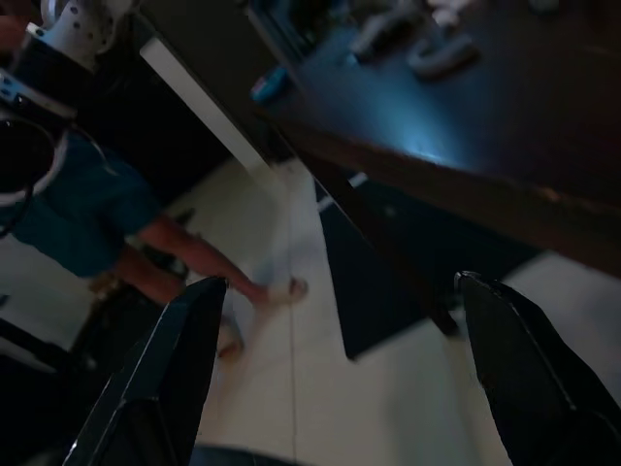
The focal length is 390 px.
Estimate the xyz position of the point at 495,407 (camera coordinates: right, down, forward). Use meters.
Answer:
(0.042, 0.040, 0.087)

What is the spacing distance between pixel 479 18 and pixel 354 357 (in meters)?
0.951

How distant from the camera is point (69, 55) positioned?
1.090ft

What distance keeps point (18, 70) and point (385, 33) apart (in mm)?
376

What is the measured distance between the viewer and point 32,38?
32.5cm

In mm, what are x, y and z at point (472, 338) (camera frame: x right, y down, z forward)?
(42, 29, 102)

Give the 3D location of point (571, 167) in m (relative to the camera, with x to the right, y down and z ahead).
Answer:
(0.105, -0.024, 0.157)

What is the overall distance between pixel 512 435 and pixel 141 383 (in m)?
0.073

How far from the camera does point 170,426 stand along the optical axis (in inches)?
2.74

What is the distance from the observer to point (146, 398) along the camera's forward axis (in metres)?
0.064

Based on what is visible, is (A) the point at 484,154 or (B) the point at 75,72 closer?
(A) the point at 484,154

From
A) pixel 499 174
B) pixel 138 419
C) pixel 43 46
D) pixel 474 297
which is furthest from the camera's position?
pixel 43 46

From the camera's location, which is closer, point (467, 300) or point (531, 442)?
point (531, 442)

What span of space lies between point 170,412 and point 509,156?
0.588 feet

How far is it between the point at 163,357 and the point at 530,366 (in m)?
0.069

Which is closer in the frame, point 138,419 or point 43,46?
point 138,419

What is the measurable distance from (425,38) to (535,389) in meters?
0.386

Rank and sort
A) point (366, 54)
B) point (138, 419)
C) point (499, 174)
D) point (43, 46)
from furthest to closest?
1. point (366, 54)
2. point (43, 46)
3. point (499, 174)
4. point (138, 419)

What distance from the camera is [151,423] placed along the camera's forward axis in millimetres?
66

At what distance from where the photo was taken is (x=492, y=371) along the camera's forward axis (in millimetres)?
90

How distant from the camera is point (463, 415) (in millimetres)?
818

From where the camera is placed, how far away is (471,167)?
0.198 m

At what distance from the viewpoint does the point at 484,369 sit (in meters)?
0.094
